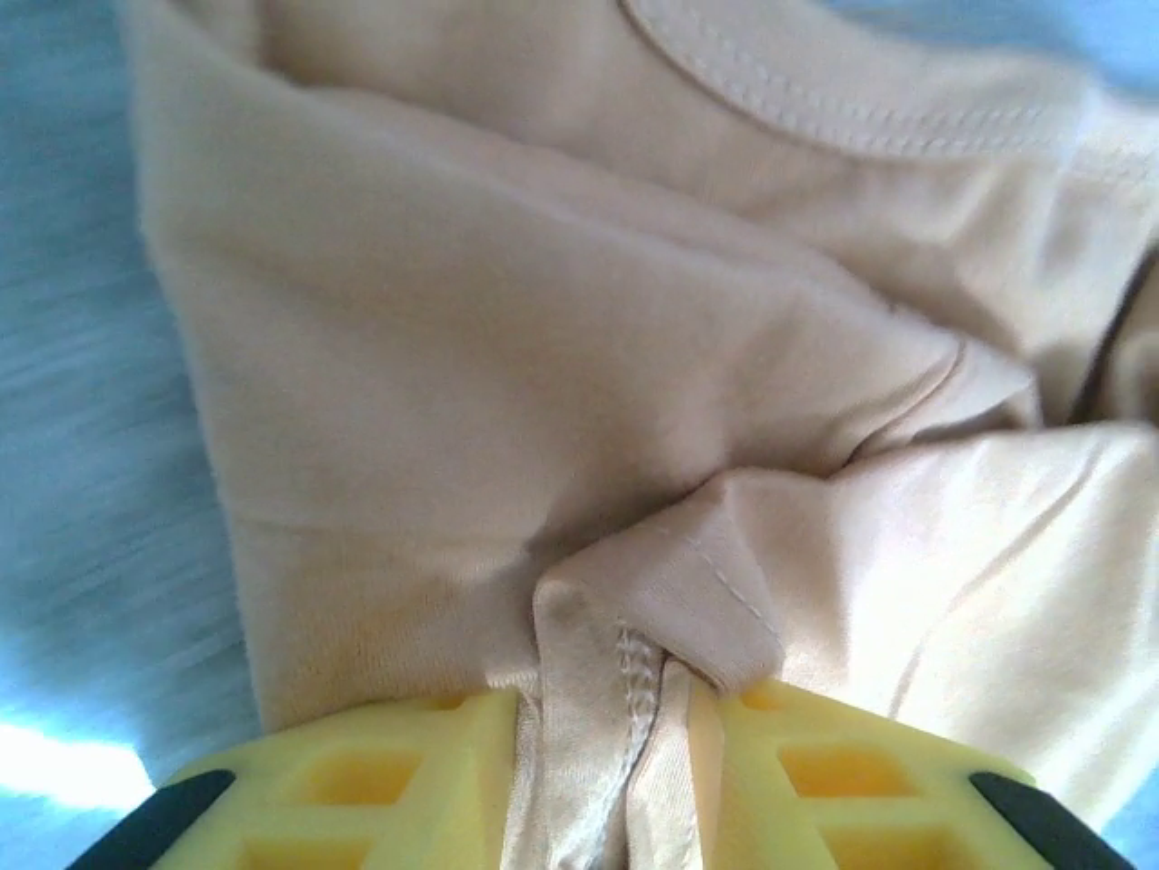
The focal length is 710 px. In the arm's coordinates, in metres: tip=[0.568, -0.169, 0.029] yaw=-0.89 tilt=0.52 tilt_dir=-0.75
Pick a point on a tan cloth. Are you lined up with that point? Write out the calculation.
Tan cloth: at (520, 270)
Where the gripper would land: (598, 703)
Offset right in the picture ≈ -0.007 m
Offset up in the picture ≈ 0.056 m
Picture right, in the arm's axes = (cos(yaw), sin(yaw)) = (cos(-0.89), sin(-0.89)) = (0.629, -0.777)
Picture up, in the arm's axes = (-sin(yaw), cos(yaw)) = (0.777, 0.629)
Move = offset right × picture right + offset up × picture up = -0.007 × (0.629, -0.777) + 0.056 × (0.777, 0.629) = (0.039, 0.041) m
New position = tip + move = (0.568, -0.169) + (0.039, 0.041) = (0.607, -0.128) m
Distance to move = √(0.039² + 0.041²) = 0.057 m
Lined up (within 0.02 m)? 0.057 ≥ 0.02, so no
